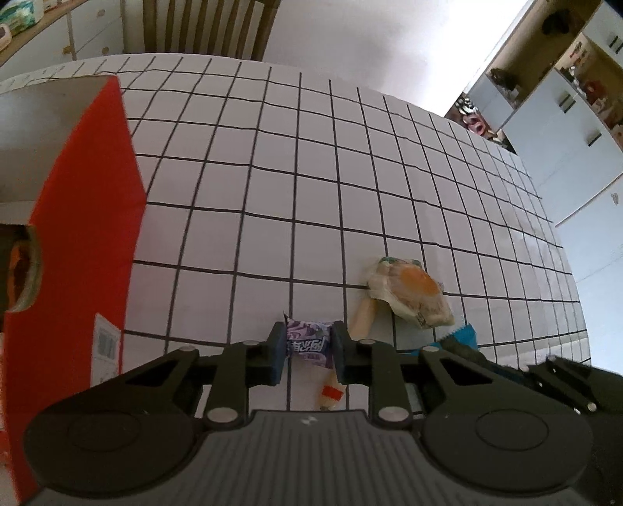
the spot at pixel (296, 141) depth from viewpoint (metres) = 0.244
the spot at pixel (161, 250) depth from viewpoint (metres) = 0.170
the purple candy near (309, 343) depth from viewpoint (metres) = 0.129
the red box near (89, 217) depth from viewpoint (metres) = 0.097
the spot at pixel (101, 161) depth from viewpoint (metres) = 0.099
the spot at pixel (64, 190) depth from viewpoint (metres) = 0.073
